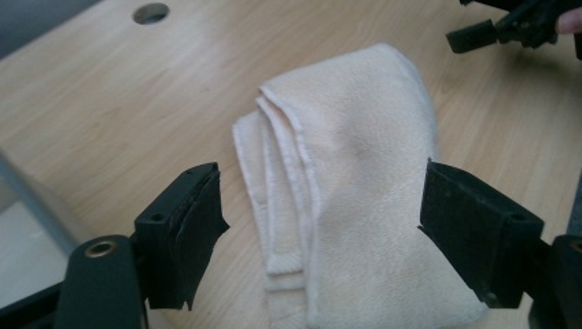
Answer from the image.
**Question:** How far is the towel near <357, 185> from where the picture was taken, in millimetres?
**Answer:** 193 millimetres

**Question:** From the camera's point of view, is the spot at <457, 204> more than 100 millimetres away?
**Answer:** no

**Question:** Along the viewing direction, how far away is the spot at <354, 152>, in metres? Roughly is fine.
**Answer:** 0.20 metres

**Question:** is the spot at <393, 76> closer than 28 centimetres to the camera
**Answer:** yes

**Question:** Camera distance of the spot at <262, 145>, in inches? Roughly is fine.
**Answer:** 10 inches

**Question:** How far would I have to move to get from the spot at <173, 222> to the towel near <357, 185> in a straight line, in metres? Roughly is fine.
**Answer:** 0.14 metres

